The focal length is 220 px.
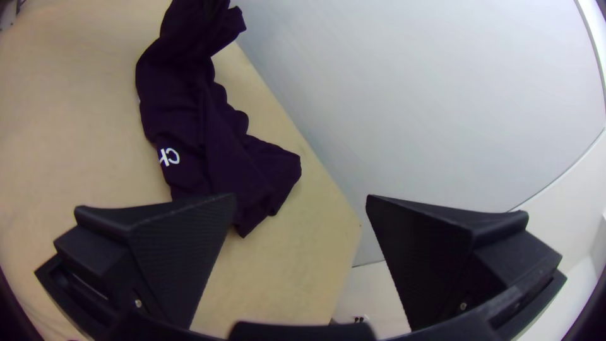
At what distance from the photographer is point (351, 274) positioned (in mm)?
905

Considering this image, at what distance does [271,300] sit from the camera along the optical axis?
295 millimetres

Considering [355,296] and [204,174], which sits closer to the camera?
[204,174]

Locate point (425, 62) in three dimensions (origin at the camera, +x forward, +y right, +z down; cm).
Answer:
(49.6, 33.5, -22.5)

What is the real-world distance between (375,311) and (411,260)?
4.459 feet

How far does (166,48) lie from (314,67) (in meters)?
0.444

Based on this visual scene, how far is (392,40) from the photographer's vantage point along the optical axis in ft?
1.681

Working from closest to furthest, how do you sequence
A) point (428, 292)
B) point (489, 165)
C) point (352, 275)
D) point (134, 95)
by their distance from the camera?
1. point (428, 292)
2. point (134, 95)
3. point (489, 165)
4. point (352, 275)

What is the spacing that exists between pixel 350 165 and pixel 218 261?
526mm

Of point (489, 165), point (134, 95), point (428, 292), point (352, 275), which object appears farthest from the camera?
point (352, 275)

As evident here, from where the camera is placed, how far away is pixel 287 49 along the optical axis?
65.0 centimetres

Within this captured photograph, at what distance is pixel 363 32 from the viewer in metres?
0.538

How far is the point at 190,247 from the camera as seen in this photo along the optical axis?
2.45 inches

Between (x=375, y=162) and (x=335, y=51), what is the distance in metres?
0.365

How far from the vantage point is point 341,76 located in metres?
0.613

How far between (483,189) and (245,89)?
795 mm

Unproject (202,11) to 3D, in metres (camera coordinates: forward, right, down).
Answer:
(0.265, -0.157, -0.209)

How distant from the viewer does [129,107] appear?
0.265 metres

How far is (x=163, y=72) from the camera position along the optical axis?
0.310 meters

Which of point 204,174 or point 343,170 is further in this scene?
point 343,170

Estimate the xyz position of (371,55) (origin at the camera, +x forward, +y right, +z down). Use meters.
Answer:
(0.555, 0.191, -0.251)

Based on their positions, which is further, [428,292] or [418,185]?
[418,185]

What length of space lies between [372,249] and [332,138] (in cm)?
51.0
